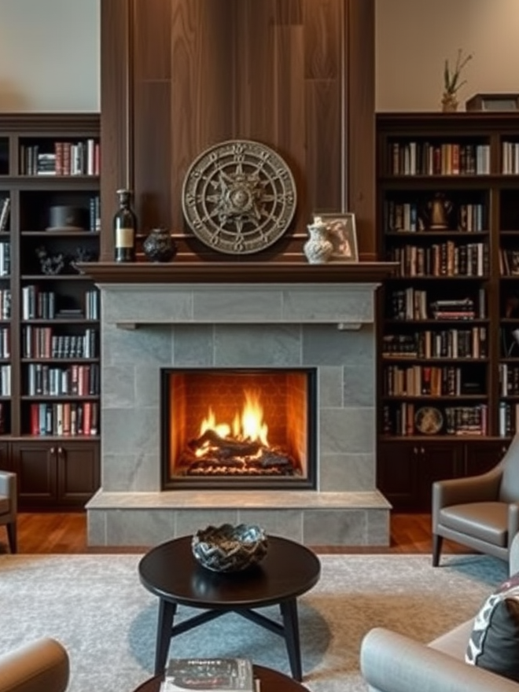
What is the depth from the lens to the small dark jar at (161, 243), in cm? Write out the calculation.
Opposite edges: (159, 227), (159, 262)
Actual span across the line of sight ≈ 22.3 cm
Span in the image = 262 − 227 = 35 px
Focal length ≈ 640 px
Distance from the camera = focal length × actual span ÷ span in the image = 640 × 22.3 ÷ 35 = 407.8 cm
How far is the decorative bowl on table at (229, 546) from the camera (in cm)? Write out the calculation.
Opposite edges: (190, 548), (267, 548)
Actual span across the line of sight ≈ 31.8 cm
Span in the image = 267 − 190 = 77 px
Distance from the camera = focal length × actual span ÷ span in the image = 640 × 31.8 ÷ 77 = 264.3 cm
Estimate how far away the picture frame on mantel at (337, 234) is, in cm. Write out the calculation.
Opposite edges: (336, 212), (336, 261)
Actual span across the line of sight ≈ 31.5 cm
Span in the image = 261 − 212 = 49 px
Distance from the camera = focal length × actual span ÷ span in the image = 640 × 31.5 ÷ 49 = 411.4 cm
